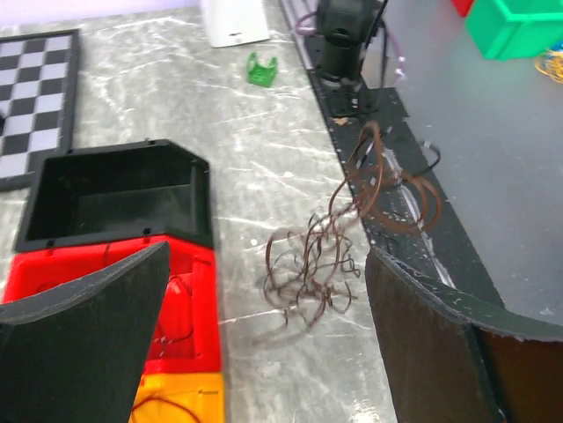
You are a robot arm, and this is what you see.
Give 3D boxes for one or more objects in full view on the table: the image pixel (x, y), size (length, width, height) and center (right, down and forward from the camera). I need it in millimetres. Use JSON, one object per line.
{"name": "black plastic bin", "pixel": [88, 196], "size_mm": [173, 116, 82], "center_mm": [-169, -3, 383]}

